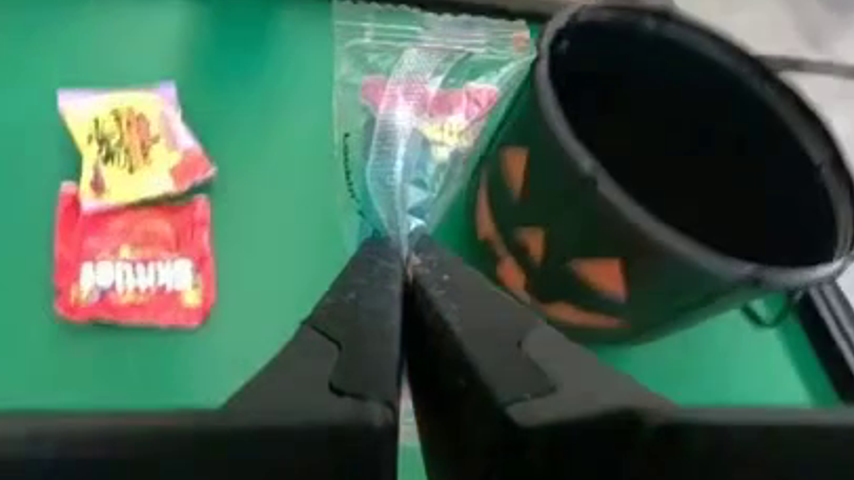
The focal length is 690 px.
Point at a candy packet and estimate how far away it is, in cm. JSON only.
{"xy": [144, 156], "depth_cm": 37.7}
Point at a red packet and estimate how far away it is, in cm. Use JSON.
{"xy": [133, 266], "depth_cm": 35.0}
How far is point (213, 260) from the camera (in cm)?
37.1
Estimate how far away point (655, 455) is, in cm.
3.6
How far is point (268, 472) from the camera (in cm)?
3.5
